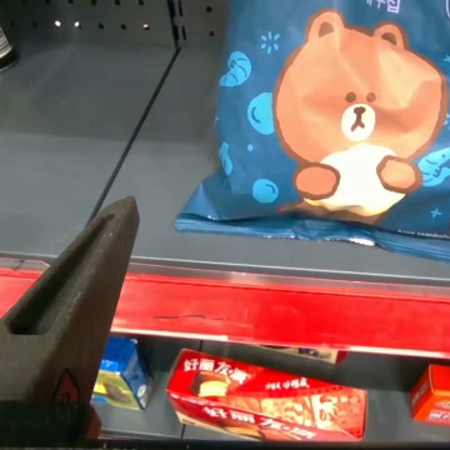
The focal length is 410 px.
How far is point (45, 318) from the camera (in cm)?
8.0
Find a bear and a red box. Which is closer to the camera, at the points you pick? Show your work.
Bear: pixel (360, 105), depth ≈ 17.5 cm
Red box: pixel (246, 400), depth ≈ 45.4 cm
Comparison: 17.5 < 45.4
Closer: bear
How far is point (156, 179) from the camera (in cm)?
27.0
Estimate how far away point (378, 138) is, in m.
0.179
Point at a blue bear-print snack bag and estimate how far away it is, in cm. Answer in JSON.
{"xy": [371, 83], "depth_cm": 17.2}
